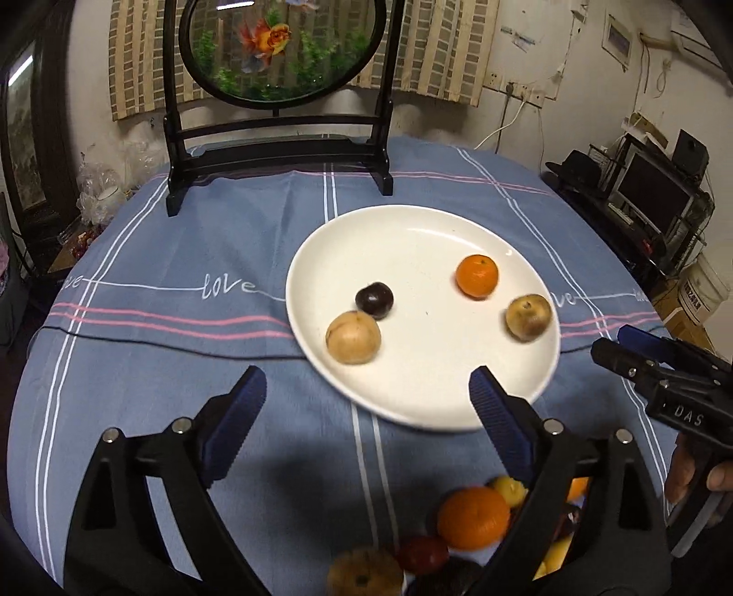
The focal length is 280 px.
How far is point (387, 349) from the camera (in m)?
0.223
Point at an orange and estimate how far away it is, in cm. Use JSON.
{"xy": [477, 274], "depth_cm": 25.5}
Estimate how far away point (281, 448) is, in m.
0.163
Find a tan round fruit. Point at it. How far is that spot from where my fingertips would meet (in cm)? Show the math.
Where the fingertips would meet: at (365, 364), depth ≈ 13.1 cm
Tan round fruit: at (352, 336), depth ≈ 19.7 cm
Forward = object depth - fingertip depth = 19.7 - 13.1 = 6.6 cm
Right of the fingertips ≈ -0.9 cm
Down from the fingertips ≈ -0.3 cm
Distance = sqrt(forward^2 + right^2 + down^2) = sqrt(6.6^2 + (-0.9)^2 + (-0.3)^2) = 6.7 cm
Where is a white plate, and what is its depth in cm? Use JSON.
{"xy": [439, 333], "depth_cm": 24.0}
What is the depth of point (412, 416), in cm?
16.0
